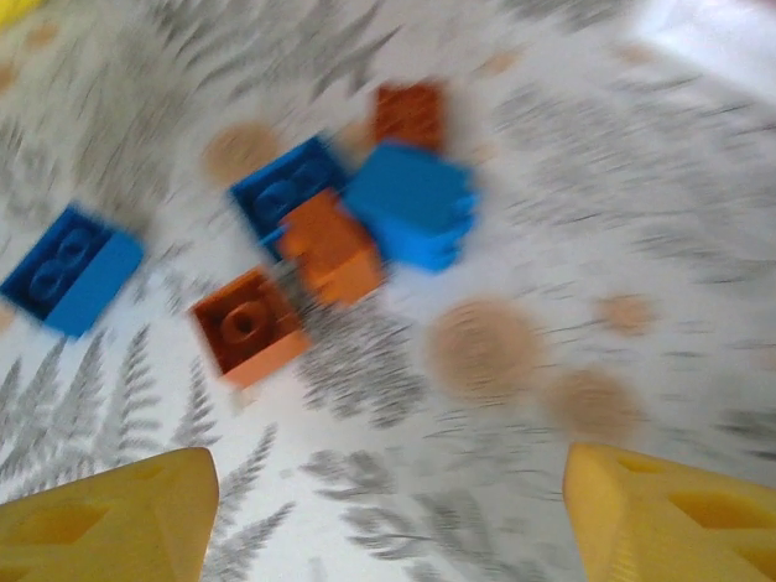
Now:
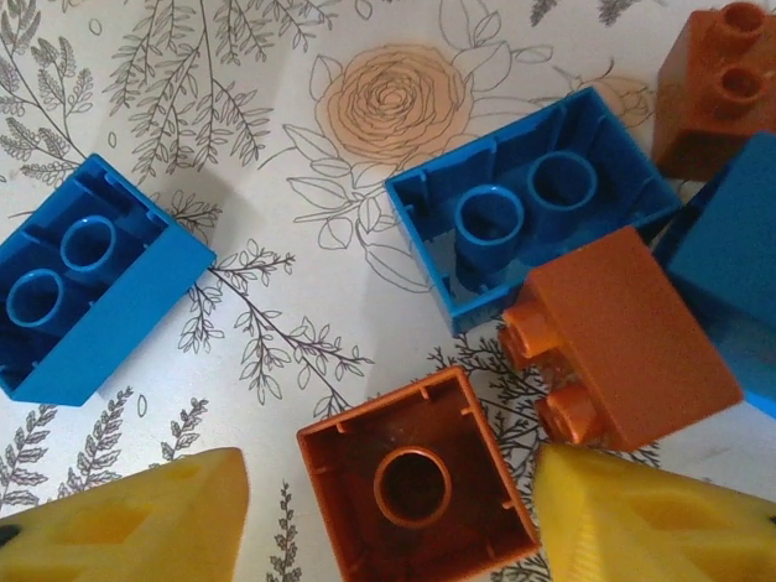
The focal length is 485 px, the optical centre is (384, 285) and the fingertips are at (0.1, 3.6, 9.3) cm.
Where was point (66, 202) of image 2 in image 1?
[55, 233]
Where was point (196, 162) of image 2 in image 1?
[131, 203]
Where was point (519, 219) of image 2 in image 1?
[288, 195]
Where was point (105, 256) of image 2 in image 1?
[81, 255]
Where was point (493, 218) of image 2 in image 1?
[279, 198]
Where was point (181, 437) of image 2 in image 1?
[137, 344]
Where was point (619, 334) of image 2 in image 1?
[324, 230]
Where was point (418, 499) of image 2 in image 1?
[248, 328]
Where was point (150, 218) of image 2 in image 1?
[103, 232]
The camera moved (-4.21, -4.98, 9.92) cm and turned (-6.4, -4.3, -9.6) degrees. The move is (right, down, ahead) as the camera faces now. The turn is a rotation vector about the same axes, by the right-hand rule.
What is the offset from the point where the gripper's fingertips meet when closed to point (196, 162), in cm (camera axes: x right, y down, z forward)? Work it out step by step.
Match in image 1: (131, 203)
Lens distortion: small
Corrected for the turn = (131, 203) rotated by (6.4, 4.3, 9.6) degrees = (190, 112)
Disparity in y = 112 - 162 = -50 px
Pixels from centre = 112 - 285 = -173 px
Depth = (focal length * move down - pixels from centre * move ahead) / disparity = (485 * (-4.98) - (-173) * 9.92) / (-50) = (-2415.3 - (-1716.16)) / (-50) = -699.14 / (-50) = 14.0 cm
Right of the camera = (x - centre x) * depth / focal length = (196 - 384) * 14.0 / 485 = -5.4 cm
Down from the camera = (y - centre y) * depth / focal length = (162 - 285) * 14.0 / 485 = -3.6 cm
From the fingertips = (right, down, depth) - fingertips = (-5.4, -3.6, 14.0) - (0.1, 3.6, 9.3) = (-5.5, -7.2, 4.7) cm
Is that point where the fingertips would close? no
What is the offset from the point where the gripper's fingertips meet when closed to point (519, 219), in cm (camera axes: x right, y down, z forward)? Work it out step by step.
Match in image 1: (288, 195)
Lens distortion: small
Corrected for the turn = (288, 195) rotated by (6.4, 4.3, 9.6) degrees = (344, 127)
Disparity in x = 344 - 519 = -175 px
Pixels from centre = 344 - 384 = -40 px
Depth = (focal length * move right - pixels from centre * move ahead) / disparity = (485 * (-4.21) - (-40) * 9.92) / (-175) = (-2041.85 - (-396.8)) / (-175) = -1645.05 / (-175) = 9.4 cm
Right of the camera = (x - centre x) * depth / focal length = (519 - 384) * 9.4 / 485 = 2.6 cm
Down from the camera = (y - centre y) * depth / focal length = (219 - 285) * 9.4 / 485 = -1.3 cm
From the fingertips = (right, down, depth) - fingertips = (2.6, -1.3, 9.4) - (0.1, 3.6, 9.3) = (2.5, -4.9, 0.1) cm
Is that point where the fingertips would close? no
